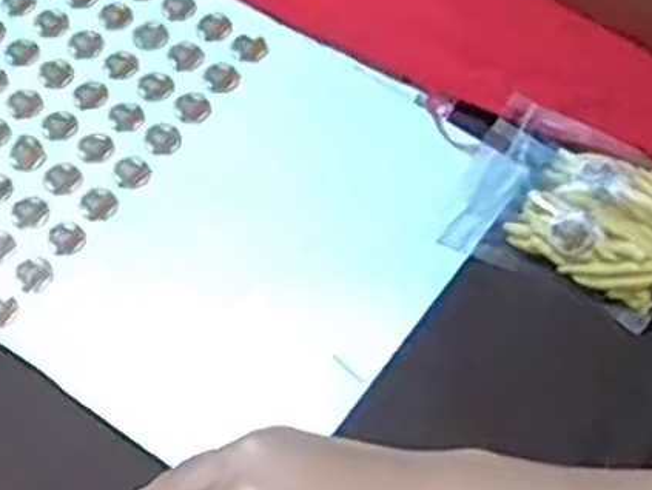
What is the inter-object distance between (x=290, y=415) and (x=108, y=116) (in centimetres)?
29.6

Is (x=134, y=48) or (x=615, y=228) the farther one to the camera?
(x=134, y=48)

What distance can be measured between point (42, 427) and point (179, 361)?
0.363 feet

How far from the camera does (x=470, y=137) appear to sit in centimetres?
83.2

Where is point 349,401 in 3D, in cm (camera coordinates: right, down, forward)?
(1.6, 11.0, 71.4)

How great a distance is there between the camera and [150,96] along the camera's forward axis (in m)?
0.839

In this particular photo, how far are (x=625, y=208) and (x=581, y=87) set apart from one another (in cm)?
17.7

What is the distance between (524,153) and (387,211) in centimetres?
11.1

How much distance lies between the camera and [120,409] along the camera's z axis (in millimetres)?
699

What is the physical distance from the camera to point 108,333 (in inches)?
28.93

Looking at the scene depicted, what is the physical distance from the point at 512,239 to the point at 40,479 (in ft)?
1.268

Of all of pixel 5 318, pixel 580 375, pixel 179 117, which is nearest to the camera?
pixel 5 318

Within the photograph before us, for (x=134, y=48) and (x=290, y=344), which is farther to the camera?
(x=134, y=48)

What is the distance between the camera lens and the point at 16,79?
2.764 feet

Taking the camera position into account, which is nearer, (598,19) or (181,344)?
(181,344)

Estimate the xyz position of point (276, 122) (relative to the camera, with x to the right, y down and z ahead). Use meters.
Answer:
(-0.041, -0.098, 0.834)

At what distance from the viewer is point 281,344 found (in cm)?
74.6

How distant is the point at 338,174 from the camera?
821mm

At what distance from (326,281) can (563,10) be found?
31.1cm

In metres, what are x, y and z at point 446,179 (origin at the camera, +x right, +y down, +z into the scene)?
(0.092, -0.050, 0.823)

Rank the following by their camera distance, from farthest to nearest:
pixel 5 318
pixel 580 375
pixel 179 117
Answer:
1. pixel 580 375
2. pixel 179 117
3. pixel 5 318

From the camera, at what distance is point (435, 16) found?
0.931 m

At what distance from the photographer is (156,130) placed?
0.819m
